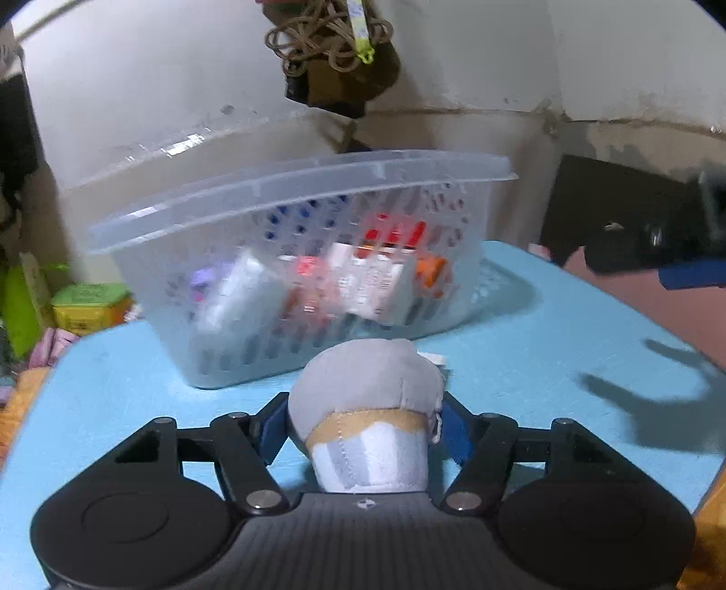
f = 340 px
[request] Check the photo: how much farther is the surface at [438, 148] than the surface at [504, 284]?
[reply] 64.2 cm.
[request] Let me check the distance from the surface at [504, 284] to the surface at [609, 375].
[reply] 15.0 cm.
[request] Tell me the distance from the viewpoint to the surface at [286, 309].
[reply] 20.2 cm.
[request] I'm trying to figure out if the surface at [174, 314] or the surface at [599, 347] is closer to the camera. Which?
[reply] The surface at [174, 314].
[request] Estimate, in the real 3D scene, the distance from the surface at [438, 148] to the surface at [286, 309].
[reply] 96.9 cm.
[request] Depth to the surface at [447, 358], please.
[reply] 22.2 cm.
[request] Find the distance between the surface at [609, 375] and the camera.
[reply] 18.2 cm.
